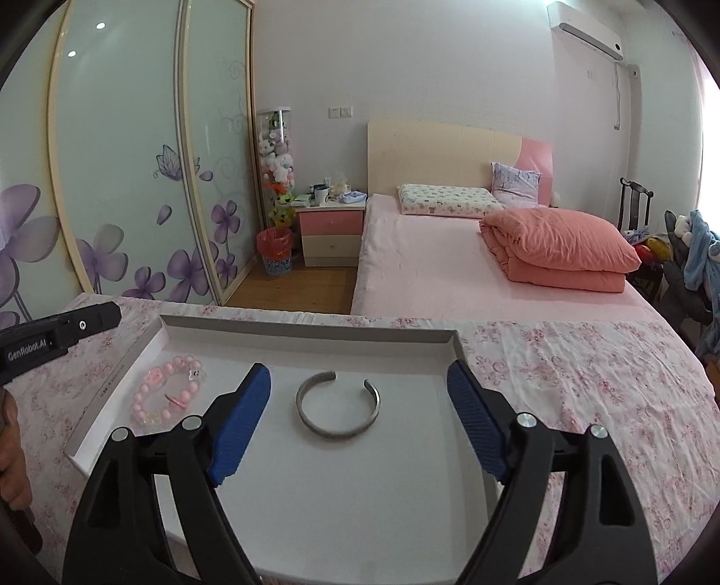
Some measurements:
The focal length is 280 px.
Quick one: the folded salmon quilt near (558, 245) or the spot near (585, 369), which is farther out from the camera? the folded salmon quilt
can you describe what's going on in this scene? a gripper is held over a shallow white box with a pink beaded bracelet and an open metal bangle in it. the box sits on a floral cloth in a bedroom, with a pink bed, a nightstand and sliding doors with purple flowers behind it. part of another gripper-like device and a hand show at the left edge.
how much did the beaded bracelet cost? can't tell from the photo
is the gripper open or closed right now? it's open
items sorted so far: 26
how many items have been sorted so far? 26 items
